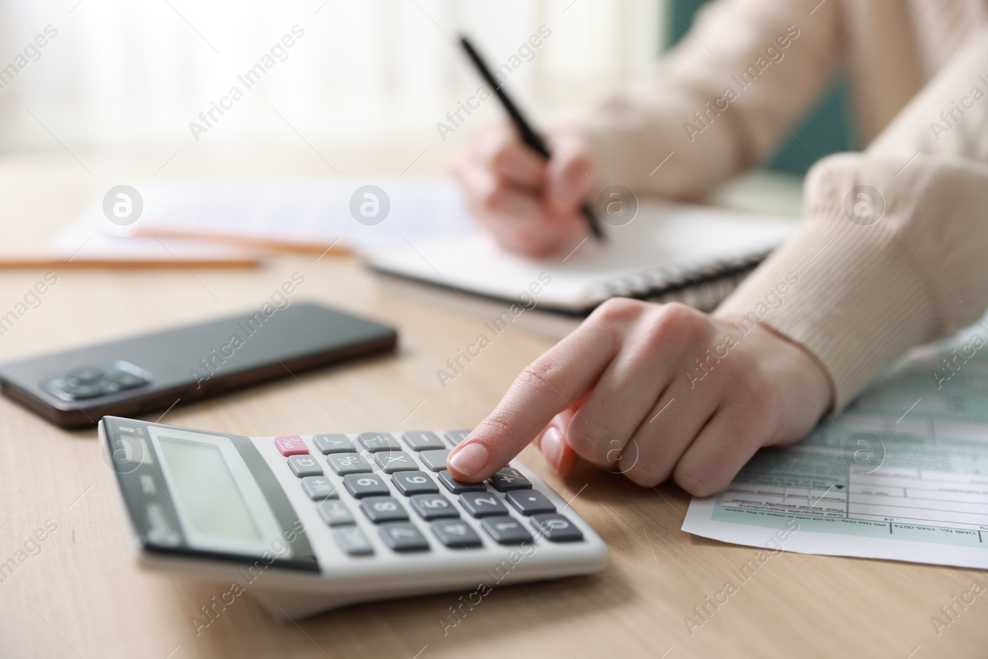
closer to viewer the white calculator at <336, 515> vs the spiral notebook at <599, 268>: white calculator
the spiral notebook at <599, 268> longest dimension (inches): 8.3
